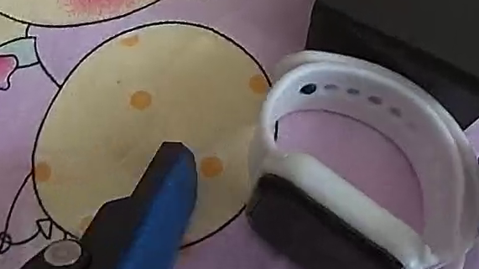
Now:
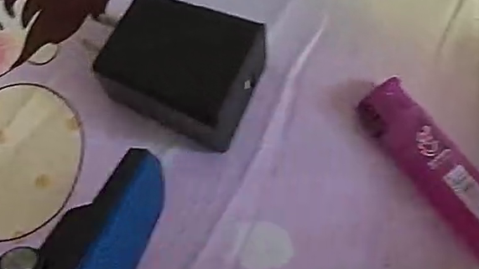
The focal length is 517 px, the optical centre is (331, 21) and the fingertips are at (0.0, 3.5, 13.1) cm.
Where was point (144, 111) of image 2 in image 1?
[388, 67]
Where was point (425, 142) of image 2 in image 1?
out of view
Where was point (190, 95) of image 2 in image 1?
[456, 51]
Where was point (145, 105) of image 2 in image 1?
[388, 59]
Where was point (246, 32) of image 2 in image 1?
out of view
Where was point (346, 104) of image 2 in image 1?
out of view
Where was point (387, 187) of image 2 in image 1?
out of view
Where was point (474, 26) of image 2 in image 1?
out of view
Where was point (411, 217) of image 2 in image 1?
out of view
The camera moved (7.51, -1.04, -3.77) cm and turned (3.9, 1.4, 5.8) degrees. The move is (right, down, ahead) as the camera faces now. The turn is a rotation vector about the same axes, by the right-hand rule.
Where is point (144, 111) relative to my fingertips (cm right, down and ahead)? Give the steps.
Same point in image 1: (388, 67)
Lens distortion: significant, but it mostly cancels in the depth
Corrected for the turn = (388, 67) rotated by (-3.9, -1.4, -5.8) degrees = (382, 97)
Parallax in x = 382 - 144 = 238 px
Pixels from centre = 382 - 331 = 51 px
Depth = (focal length × move right - pixels from centre × move ahead) / parallax = (517 × 7.51 - 51 × (-3.77)) / 238 = (3882.67 - (-192.27)) / 238 = 4074.94 / 238 = 17.1 cm
Right of the camera ≈ -6.5 cm
Down from the camera ≈ 3.2 cm
From the fingertips = (right, down, depth) - fingertips = (-6.5, 3.2, 17.1) - (0.0, 3.5, 13.1) = (-6.5, -0.3, 4.0) cm
Between the fingers? no
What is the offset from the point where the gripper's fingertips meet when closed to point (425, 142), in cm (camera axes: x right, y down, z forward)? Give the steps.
Same point in image 1: out of view, so can't triangulate
Depth by eye ≈ 17.7 cm
Right of the camera ≈ 3.3 cm
Down from the camera ≈ 4.3 cm
From the fingertips = (right, down, depth) - fingertips = (3.3, 4.3, 17.7) - (0.0, 3.5, 13.1) = (3.3, 0.8, 4.6) cm
Between the fingers? no
